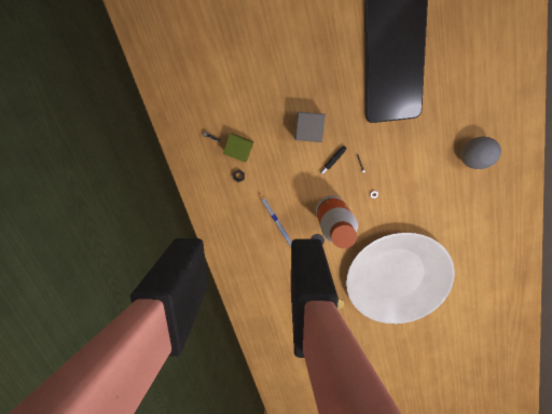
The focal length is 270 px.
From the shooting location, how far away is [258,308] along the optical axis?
1.548 ft

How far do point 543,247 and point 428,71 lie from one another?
637 millimetres

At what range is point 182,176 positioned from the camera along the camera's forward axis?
1.322 ft

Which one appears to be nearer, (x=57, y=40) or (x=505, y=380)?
(x=505, y=380)

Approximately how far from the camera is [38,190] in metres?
0.497

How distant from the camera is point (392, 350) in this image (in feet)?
1.600

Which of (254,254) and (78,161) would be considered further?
(78,161)

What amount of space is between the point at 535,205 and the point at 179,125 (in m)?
0.533

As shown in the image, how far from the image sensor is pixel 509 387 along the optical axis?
0.503 meters

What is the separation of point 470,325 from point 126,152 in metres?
0.916

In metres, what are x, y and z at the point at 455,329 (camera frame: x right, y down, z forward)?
(0.315, 0.214, 0.467)

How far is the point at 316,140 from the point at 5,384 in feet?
1.822

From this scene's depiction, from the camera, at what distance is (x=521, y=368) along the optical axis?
1.599 ft

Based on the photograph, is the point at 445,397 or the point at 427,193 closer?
the point at 427,193

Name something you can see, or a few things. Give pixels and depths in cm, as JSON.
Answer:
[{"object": "cube", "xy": [309, 126], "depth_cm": 33.9}, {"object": "phone", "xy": [395, 58], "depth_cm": 33.5}, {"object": "block", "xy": [238, 147], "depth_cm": 36.4}, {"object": "pencil", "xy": [275, 219], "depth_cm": 41.1}, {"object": "bottle", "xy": [336, 221], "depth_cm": 32.5}, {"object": "bolt", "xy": [212, 137], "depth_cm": 37.7}]

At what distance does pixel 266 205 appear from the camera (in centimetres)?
40.4

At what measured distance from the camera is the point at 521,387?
501mm

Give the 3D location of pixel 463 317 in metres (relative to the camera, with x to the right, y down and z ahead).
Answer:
(0.322, 0.190, 0.459)
